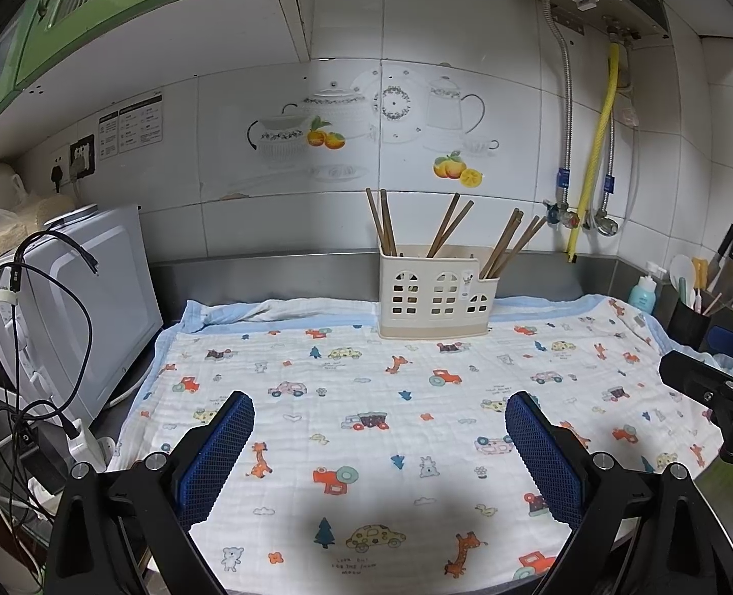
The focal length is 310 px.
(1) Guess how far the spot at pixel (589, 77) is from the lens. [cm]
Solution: 44 cm or so.
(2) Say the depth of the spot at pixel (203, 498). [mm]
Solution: I'd estimate 65 mm.
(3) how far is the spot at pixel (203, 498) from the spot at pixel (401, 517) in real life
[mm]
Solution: Roughly 237 mm.
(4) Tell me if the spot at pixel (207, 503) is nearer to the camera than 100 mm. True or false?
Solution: true
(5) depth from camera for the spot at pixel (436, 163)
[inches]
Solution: Its depth is about 21 in.
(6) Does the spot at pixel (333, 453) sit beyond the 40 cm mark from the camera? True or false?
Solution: false
